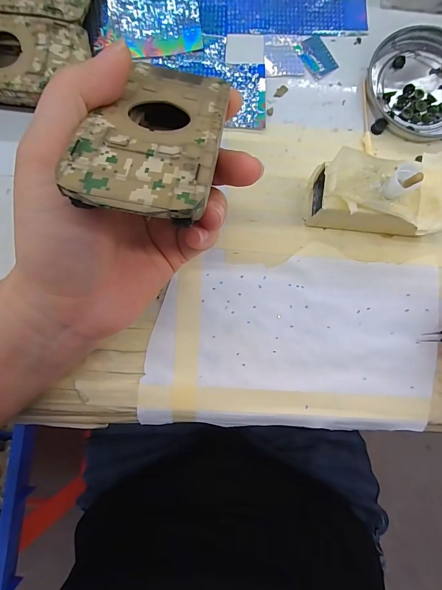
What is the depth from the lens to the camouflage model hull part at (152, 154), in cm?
12.8
